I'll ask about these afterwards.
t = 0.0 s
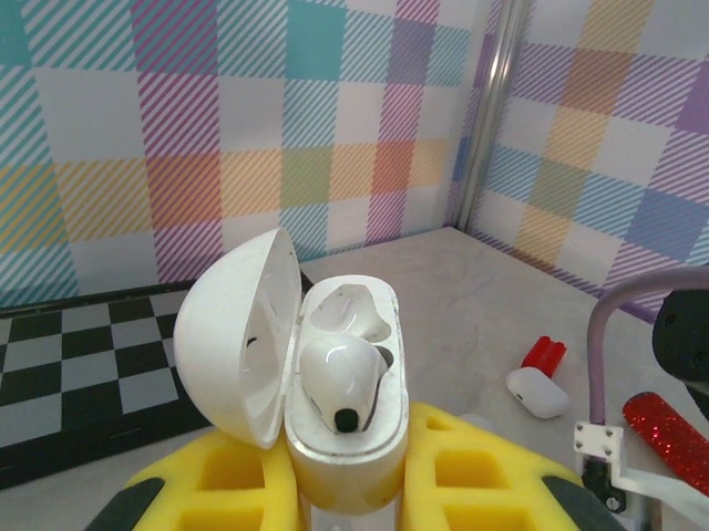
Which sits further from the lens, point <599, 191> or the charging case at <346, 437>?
point <599, 191>
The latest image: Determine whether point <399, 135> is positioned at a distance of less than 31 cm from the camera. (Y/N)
N
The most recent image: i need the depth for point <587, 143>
70.5 cm
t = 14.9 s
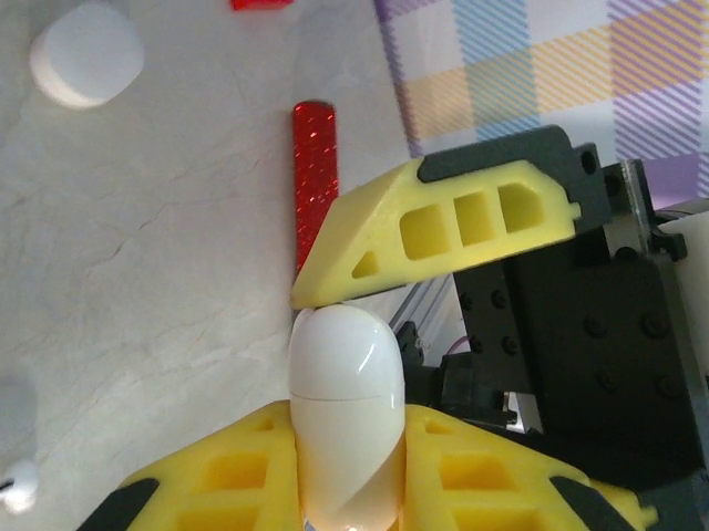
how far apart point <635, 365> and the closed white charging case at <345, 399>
8.7 cm
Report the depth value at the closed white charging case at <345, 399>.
7.2 cm
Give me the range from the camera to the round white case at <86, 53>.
22.0 cm
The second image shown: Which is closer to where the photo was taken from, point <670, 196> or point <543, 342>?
point <543, 342>
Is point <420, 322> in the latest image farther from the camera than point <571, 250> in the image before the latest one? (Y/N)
N
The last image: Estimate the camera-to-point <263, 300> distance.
35.8 cm
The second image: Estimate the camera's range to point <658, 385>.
10.9 cm
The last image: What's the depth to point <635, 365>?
11.4 cm
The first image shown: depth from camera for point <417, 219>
83.5 cm
